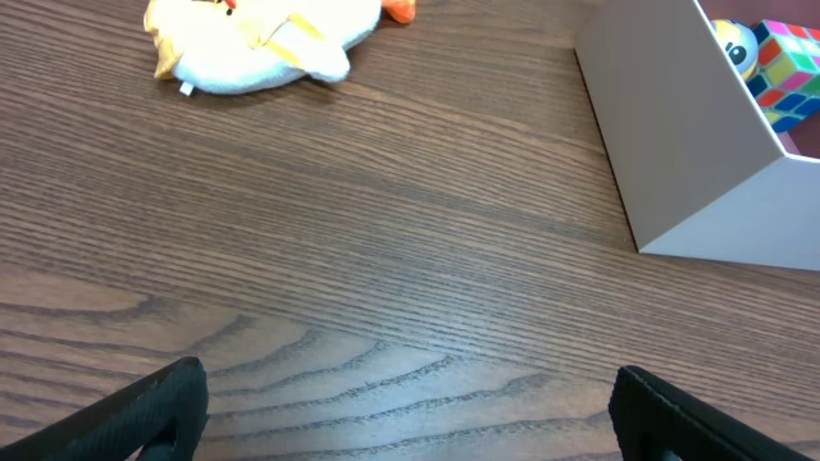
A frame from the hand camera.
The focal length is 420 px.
Prompt: Suppose the picture is rotated 270 degrees counterclockwise. Is the colour cube near 784,85 then in the bottom or top half? Answer in JSON.
Response: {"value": "bottom"}

Prompt: If the colour cube near 784,85 were pushed straight toward the duck near 237,45, which way would it move from the camera's view, right or left? Answer in JSON.
Response: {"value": "left"}

Prompt: In a 1x2 grid whose cells are indexed by decreasing x, which cell contains the duck near 237,45, column 1 or column 0? Answer in JSON.
Response: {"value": "column 1"}

